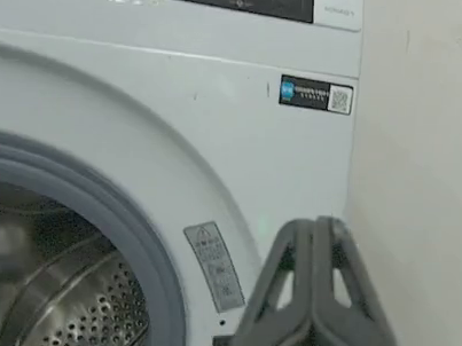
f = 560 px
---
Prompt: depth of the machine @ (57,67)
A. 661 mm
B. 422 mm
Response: B. 422 mm

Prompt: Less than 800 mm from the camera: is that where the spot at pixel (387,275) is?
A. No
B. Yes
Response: A. No

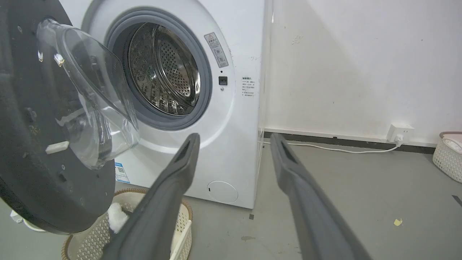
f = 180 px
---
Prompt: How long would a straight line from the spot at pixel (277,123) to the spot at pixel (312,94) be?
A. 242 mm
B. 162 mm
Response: A. 242 mm

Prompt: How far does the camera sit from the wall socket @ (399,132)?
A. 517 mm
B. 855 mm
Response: B. 855 mm

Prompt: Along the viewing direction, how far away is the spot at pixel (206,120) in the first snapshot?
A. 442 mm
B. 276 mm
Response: A. 442 mm

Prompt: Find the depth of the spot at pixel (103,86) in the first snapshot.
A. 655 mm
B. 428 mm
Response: B. 428 mm

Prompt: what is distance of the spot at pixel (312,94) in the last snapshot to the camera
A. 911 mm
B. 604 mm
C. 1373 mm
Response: A. 911 mm

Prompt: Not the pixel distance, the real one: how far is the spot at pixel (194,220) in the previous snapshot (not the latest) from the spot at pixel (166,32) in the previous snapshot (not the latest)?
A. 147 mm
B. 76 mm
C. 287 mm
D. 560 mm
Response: A. 147 mm

